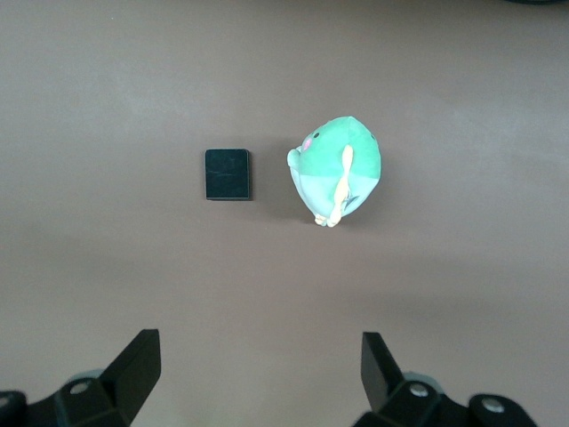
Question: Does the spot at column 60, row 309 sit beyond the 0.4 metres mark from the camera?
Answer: yep

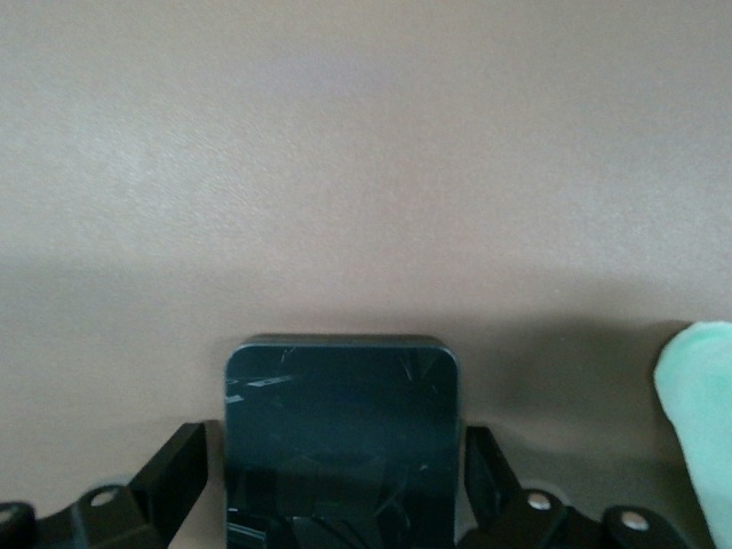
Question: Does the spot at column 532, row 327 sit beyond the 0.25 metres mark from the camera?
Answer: nope

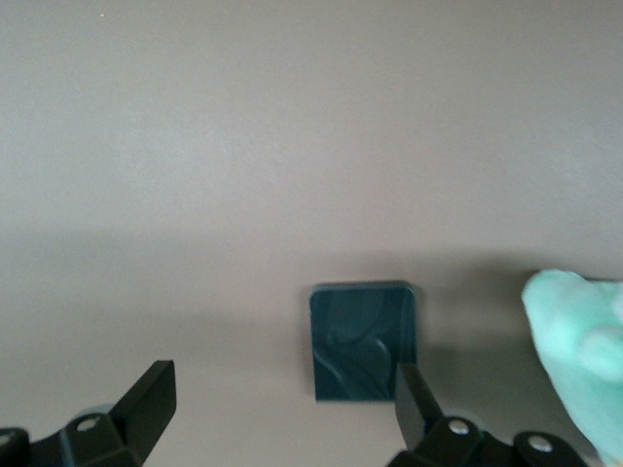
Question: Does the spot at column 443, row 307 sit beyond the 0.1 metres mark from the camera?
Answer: yep

